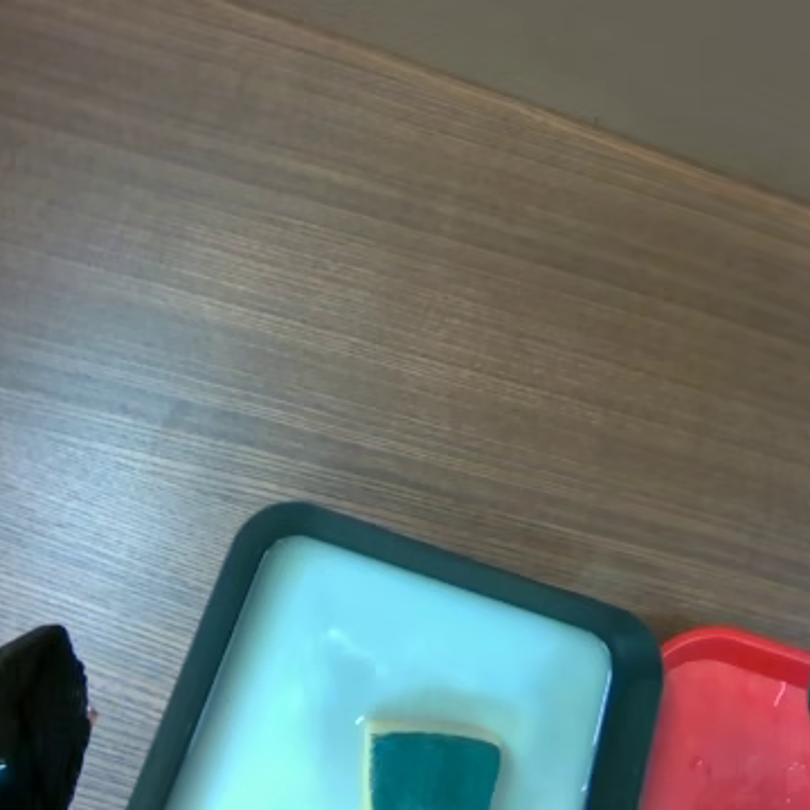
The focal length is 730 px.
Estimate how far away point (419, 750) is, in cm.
28.9
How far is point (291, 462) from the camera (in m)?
0.35
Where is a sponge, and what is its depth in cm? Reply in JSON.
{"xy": [435, 766], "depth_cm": 28.8}
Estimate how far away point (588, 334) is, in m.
0.40
